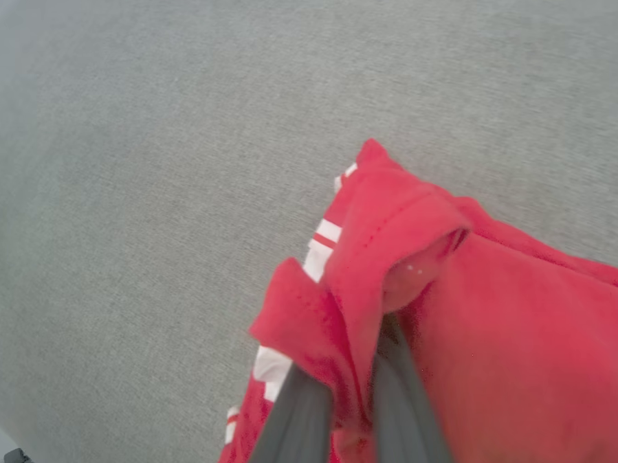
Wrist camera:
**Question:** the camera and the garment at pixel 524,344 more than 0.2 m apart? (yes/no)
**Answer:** no

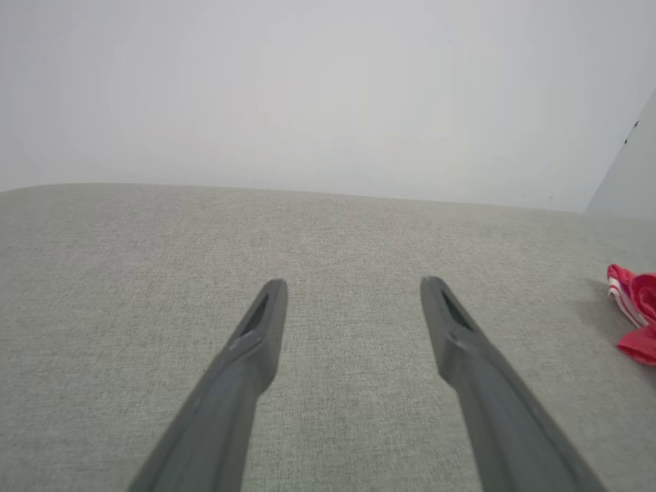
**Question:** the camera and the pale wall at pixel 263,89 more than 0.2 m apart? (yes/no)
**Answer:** yes

